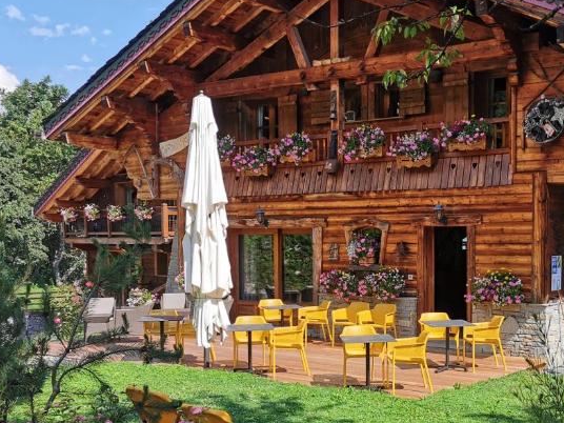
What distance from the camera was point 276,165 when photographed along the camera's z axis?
15.0 metres

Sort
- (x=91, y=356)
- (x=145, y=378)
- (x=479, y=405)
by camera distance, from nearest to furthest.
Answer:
(x=91, y=356)
(x=479, y=405)
(x=145, y=378)

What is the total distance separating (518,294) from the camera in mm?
11462

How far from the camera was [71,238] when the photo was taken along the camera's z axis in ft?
77.5

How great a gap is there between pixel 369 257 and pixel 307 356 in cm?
245

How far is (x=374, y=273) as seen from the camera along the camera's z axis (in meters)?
13.4

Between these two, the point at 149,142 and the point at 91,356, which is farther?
the point at 149,142

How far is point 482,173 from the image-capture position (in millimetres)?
12032

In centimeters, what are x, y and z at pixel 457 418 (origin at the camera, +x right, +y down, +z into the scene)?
(192, 227, 740)

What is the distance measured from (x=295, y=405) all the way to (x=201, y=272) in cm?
299

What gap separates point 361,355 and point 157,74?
27.4 ft

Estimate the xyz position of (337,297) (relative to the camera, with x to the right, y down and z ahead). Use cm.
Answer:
(112, 173, 1403)

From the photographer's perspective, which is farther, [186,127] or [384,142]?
[186,127]

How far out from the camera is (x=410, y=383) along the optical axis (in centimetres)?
947

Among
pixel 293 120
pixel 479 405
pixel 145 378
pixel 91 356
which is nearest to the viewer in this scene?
pixel 91 356

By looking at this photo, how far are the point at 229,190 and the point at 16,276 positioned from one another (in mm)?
10729

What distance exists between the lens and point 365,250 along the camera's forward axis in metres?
13.6

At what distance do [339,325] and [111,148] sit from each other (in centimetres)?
745

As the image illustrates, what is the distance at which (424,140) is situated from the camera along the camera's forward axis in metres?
12.5

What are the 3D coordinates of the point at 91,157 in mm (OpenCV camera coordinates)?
(-5175, -1442, 20315)

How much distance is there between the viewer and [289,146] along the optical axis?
14.5 meters

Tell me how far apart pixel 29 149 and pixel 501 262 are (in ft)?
80.5

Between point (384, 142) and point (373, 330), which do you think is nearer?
point (373, 330)
